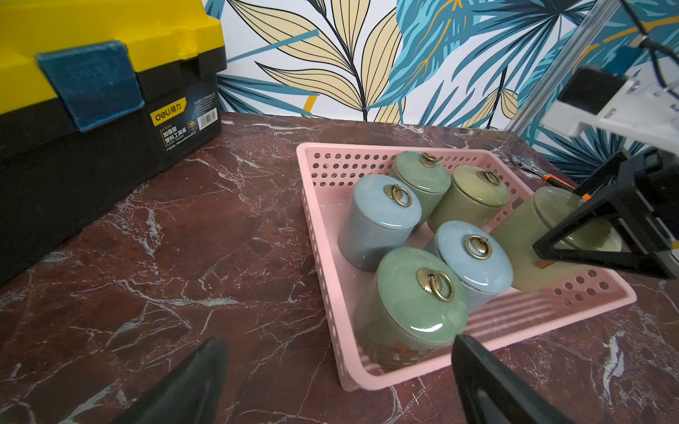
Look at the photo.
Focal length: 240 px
Scanning the photo from its right edge to its left, does the centre come before or after the pink basket seen at (520,315)? -> after
Should someone who says the yellow-green canister seen at (477,195) appears right of the gripper in the wrist camera view be corrected? -> no
Does the green canister seen at (411,314) fail to be farther from the lens than the yellow-green canister seen at (477,195)? -> yes
Which half of the photo would you search to find the yellow-green canister seen at (477,195), left or right? -> right
